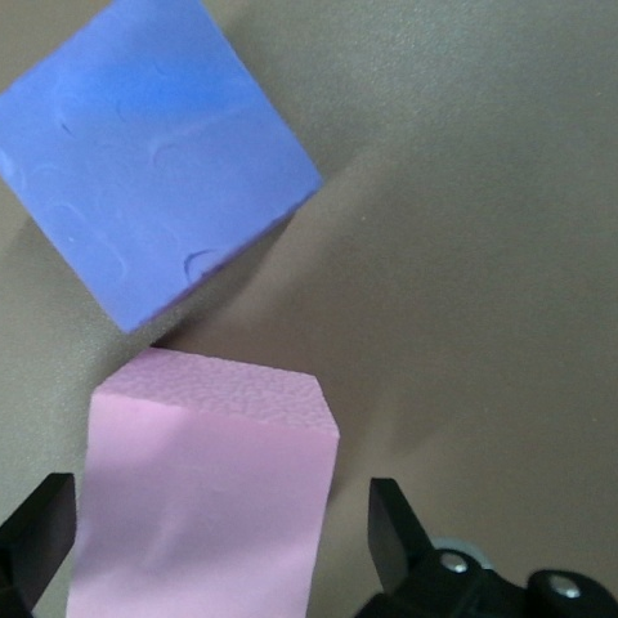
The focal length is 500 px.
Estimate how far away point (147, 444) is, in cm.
11.6
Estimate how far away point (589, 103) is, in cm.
16.7
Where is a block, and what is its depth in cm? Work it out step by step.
Pixel: (144, 151)
Edges: (65, 43), (229, 258)
Apparent span = sqrt((229 - 65)**2 + (258 - 43)**2) = 270 px
Real span ~ 5.7 cm
Distance from the camera = focal length * real span / apparent span = 500 * 5.7 / 270 = 10.6 cm
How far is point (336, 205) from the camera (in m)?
0.17
